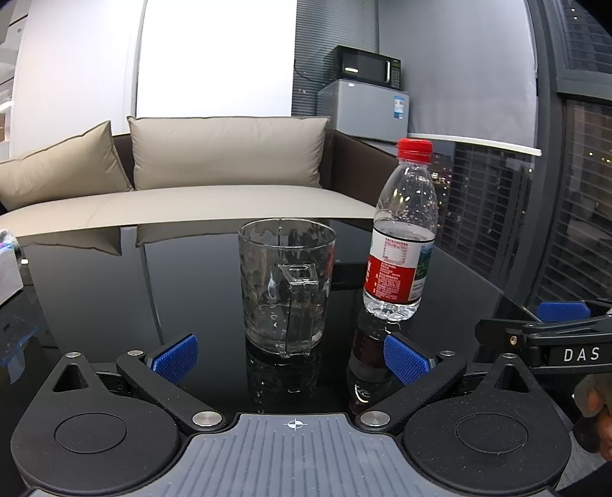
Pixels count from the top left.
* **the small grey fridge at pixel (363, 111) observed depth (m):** 1.52
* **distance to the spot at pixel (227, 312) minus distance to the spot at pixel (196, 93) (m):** -1.09
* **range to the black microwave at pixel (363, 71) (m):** 1.53
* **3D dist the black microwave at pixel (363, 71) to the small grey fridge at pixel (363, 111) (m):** 0.34
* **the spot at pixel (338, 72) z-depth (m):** 1.51
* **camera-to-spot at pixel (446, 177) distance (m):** 1.47
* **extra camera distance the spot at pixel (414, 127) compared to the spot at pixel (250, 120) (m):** 0.36
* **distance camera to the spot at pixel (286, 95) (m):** 1.51
